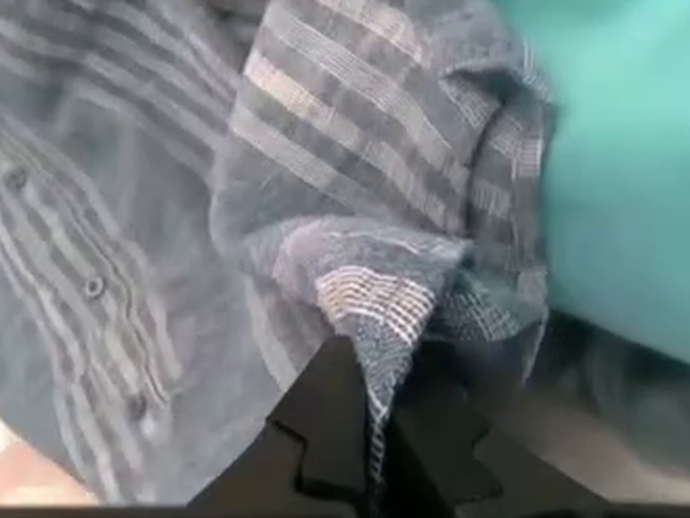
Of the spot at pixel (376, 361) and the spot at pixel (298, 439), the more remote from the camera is the spot at pixel (376, 361).
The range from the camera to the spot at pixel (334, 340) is 106 mm.
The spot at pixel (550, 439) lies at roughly 221 mm from the camera.
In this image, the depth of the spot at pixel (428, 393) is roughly 85 mm.
